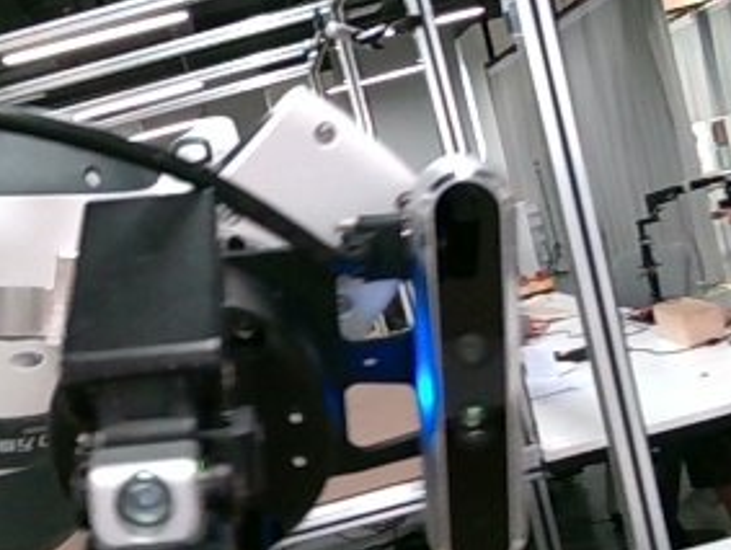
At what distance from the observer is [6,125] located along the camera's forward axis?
0.258 m

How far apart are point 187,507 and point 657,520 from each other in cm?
125.1

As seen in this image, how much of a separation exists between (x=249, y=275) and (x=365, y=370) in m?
0.041

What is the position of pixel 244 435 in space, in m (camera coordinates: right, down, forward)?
(-0.025, 0.033, 0.200)

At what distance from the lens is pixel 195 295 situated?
20.0 cm

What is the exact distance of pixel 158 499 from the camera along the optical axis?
16.9cm

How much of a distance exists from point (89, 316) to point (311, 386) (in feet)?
0.259

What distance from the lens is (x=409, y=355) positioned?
10.45 inches

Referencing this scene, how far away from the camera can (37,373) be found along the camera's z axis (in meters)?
0.317

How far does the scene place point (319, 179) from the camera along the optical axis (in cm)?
28.8

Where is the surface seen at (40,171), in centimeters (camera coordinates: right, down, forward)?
(-9.9, -3.1, 30.0)

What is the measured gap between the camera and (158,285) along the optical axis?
20.3 cm

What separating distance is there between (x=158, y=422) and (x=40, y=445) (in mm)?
168

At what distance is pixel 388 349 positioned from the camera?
271 mm

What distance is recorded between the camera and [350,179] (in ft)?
0.949

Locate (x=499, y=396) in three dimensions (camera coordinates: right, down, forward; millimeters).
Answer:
(33, 31, 251)

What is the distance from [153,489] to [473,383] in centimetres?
10.3
